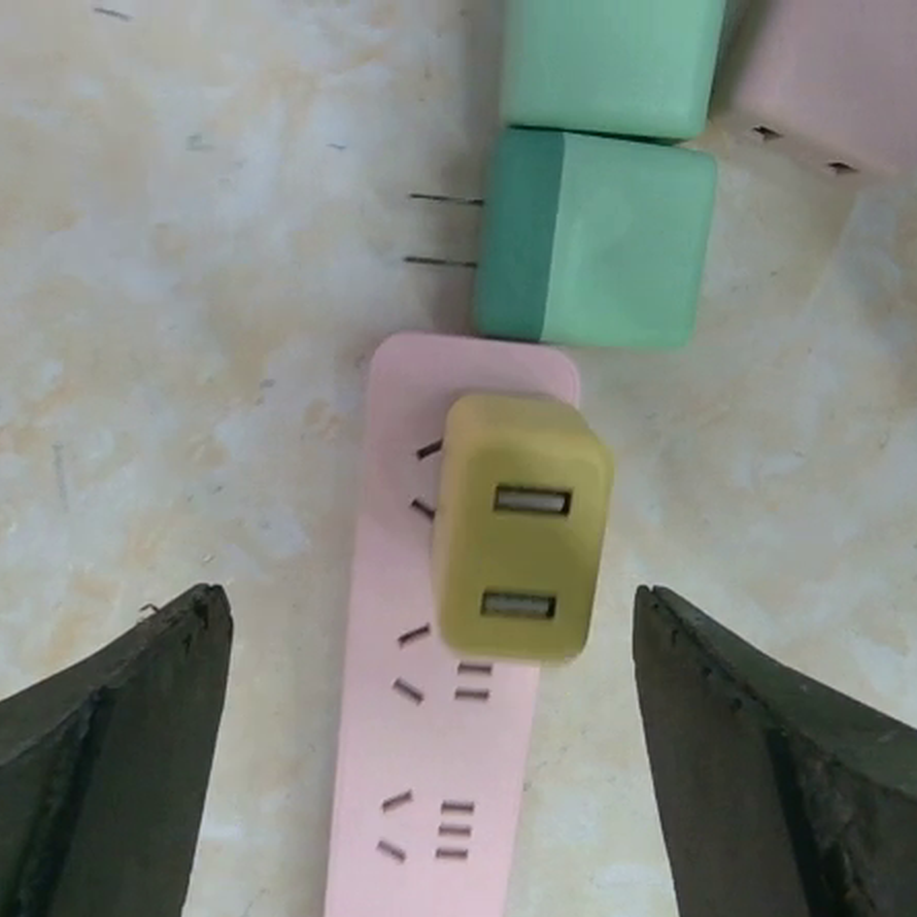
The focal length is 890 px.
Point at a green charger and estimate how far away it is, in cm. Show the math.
Position in the image: (600, 200)
Edge pixels: (484, 229), (703, 257)
Apparent size = √((703 − 484)² + (257 − 229)²) = 221 px
Real size ≈ 4.4 cm
Distance = focal length × real size ÷ apparent size = 890 × 4.4 ÷ 221 = 17.7 cm
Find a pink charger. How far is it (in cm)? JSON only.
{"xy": [843, 83], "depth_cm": 16.9}
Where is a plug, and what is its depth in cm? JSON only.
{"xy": [522, 510], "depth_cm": 14.4}
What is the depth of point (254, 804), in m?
0.240
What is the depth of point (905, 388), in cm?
21.1
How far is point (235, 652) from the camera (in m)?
0.228
